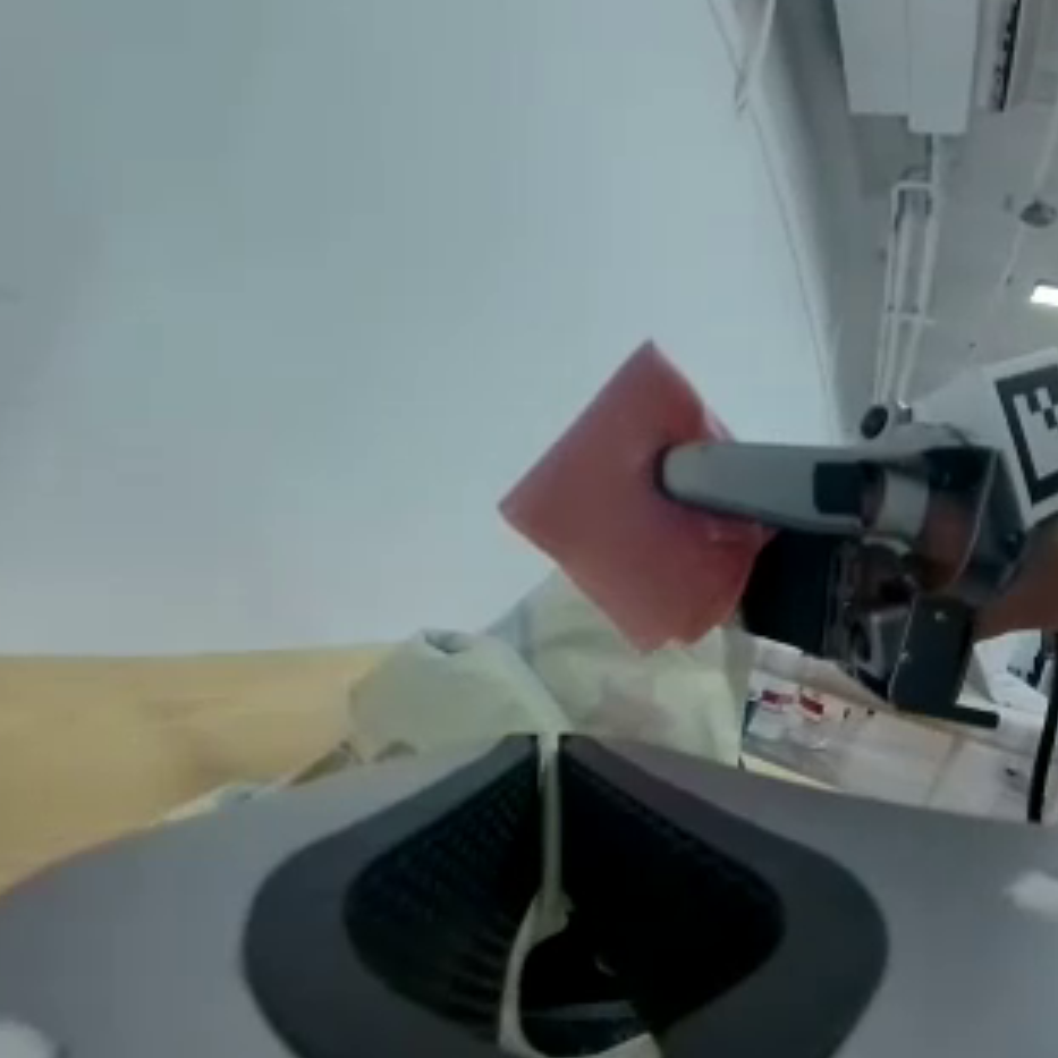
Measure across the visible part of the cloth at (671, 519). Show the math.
True size ≈ 10.1 cm
Edges: (572, 426), (743, 587)
Size in the image = sqrt((743 - 572)^2 + (587 - 426)^2) = 235 px
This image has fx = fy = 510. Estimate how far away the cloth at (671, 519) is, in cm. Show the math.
Depth = focal length * true size / size in the image = 510 * 10.1 / 235 = 21.9 cm
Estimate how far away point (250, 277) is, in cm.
37.2
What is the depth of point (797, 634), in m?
0.23
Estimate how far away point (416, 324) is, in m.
0.52
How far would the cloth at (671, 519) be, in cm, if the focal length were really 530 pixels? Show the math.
Depth = focal length * true size / size in the image = 530 * 10.1 / 235 = 22.8 cm
